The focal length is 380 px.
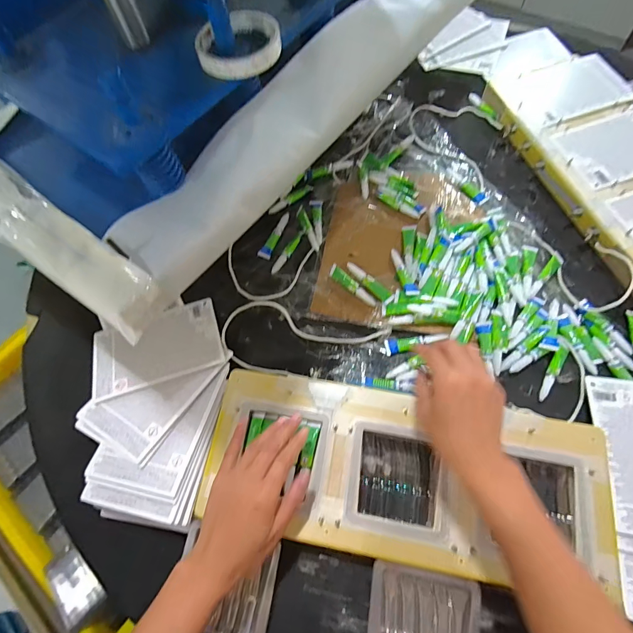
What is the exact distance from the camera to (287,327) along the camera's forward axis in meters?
0.530

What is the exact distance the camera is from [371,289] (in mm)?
530

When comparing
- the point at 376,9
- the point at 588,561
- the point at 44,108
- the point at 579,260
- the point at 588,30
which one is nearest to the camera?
the point at 588,561

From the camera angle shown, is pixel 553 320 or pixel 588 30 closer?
pixel 553 320

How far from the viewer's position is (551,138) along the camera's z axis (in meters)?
0.584

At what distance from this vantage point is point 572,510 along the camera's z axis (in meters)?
0.391

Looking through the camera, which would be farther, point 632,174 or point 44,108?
point 632,174

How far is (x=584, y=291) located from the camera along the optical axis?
1.699 feet

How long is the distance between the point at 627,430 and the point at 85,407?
63.6cm

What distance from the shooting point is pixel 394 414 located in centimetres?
43.7

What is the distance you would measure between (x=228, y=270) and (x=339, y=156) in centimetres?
27.5

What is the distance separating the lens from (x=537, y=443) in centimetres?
41.5

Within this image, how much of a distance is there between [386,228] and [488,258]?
15.0cm

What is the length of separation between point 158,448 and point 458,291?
42.8cm

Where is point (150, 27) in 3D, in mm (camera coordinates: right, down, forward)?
(-198, -345, 451)

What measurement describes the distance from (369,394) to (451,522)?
0.503 ft

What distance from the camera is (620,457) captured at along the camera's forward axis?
0.419m

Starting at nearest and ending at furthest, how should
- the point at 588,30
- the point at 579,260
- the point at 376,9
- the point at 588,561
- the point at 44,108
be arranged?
the point at 588,561 → the point at 44,108 → the point at 376,9 → the point at 579,260 → the point at 588,30

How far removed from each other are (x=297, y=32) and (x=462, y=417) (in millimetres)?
461

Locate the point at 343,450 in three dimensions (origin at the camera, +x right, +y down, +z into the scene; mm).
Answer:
(30, 150, 424)

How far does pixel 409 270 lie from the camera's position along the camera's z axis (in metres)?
0.534

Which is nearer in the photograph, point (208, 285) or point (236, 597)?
point (236, 597)

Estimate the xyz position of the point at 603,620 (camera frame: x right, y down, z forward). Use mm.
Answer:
(198, 210, 262)
